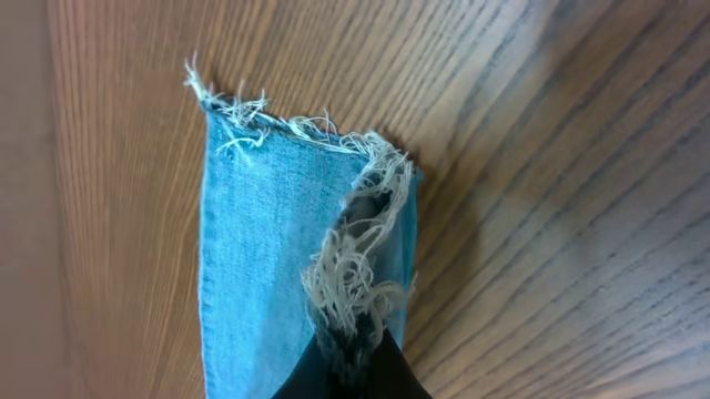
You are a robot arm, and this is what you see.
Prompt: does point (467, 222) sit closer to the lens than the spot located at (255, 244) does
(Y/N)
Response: Y

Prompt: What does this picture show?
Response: A piece of blue denim-like fabric with frayed whitish edges lies on a brown wood-grain surface, with the dark tips of a gripper at the bottom of the view.

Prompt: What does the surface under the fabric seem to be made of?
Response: It seems to be made of wood, or something with a wood-grain finish.

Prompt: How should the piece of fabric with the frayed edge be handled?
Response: Grip a solid part of the cloth rather than the loose threads, which could pull out or snag.

